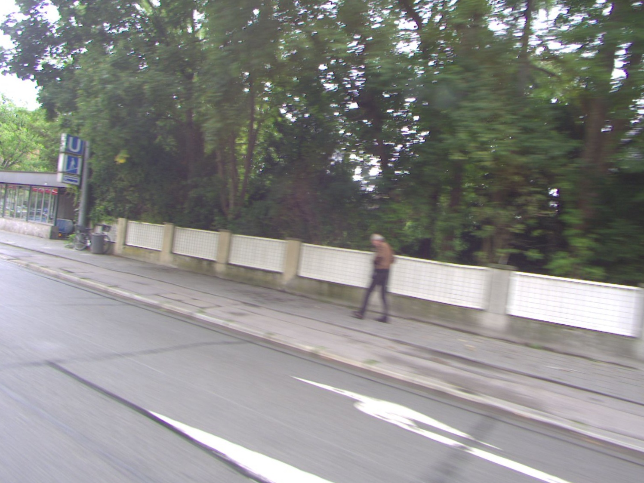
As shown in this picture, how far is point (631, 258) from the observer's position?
7.88 meters

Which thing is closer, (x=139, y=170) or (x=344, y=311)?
(x=344, y=311)

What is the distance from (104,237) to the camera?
16.7 meters

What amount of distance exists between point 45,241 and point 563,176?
20.6 metres

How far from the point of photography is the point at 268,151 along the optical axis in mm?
18498

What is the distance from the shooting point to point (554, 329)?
27.3ft

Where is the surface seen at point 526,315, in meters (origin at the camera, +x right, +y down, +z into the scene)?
(4.32, 1.51, 8.75)

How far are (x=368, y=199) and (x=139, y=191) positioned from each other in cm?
956

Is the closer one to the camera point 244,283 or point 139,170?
point 244,283

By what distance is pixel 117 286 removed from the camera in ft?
34.1

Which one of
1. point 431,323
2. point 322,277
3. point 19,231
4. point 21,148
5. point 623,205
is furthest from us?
point 21,148

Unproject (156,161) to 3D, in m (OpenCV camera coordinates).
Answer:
(-5.84, -2.71, 15.32)

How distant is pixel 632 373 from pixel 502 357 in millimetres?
2234

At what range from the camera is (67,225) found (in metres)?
23.0

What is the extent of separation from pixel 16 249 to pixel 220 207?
780 cm

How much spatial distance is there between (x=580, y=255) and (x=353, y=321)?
15.8ft

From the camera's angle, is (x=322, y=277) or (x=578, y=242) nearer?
(x=578, y=242)

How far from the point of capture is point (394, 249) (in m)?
9.34

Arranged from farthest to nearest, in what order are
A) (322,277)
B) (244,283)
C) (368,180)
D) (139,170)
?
(139,170) → (244,283) → (322,277) → (368,180)

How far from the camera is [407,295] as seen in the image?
1030 centimetres

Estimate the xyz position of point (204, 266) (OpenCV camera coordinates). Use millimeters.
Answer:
(-3883, 808, 14142)

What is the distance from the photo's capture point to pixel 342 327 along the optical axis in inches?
332

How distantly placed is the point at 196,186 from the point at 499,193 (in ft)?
32.2
